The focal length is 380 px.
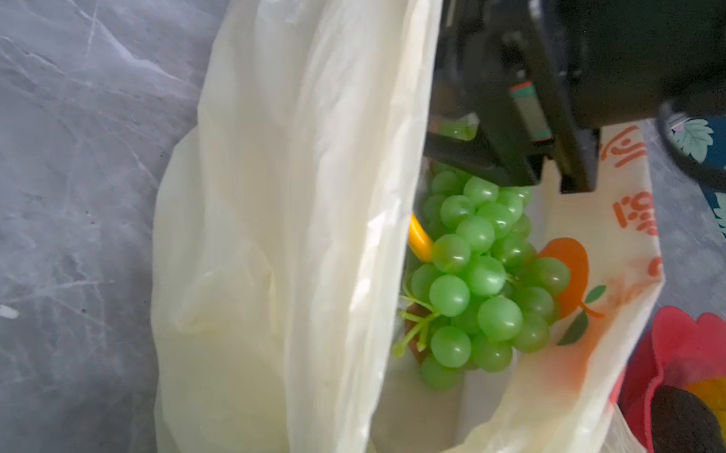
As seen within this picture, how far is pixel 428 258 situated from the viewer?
0.19 metres

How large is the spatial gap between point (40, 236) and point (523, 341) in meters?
0.20

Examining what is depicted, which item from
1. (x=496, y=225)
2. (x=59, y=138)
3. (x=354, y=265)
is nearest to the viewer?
(x=354, y=265)

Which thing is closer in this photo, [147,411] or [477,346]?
[147,411]

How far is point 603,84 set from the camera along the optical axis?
12.5cm

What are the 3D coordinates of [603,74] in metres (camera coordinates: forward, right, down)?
(0.120, 0.070, -0.041)

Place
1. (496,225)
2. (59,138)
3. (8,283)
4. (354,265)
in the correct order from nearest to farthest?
(354,265)
(8,283)
(59,138)
(496,225)

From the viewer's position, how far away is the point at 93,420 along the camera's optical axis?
0.12 m

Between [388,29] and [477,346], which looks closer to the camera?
[388,29]

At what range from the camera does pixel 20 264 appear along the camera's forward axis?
12.2 cm

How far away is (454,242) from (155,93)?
0.522 feet

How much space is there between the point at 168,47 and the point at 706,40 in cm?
21.3

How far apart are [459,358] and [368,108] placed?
0.13 m

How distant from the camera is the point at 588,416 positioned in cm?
12.4

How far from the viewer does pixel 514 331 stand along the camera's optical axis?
0.551ft

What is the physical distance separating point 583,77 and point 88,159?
18.4 centimetres

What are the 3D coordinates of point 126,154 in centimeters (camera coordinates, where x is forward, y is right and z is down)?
(15.9, -10.5, -3.0)

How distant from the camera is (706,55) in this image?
0.11m

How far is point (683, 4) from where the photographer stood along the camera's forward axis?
4.14 inches

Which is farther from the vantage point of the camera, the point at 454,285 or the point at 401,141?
the point at 454,285

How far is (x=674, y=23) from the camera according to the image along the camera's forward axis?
0.11m

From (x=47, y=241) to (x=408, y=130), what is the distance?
13.8 centimetres

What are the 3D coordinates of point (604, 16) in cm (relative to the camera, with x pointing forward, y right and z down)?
(11.5, 6.6, -5.4)
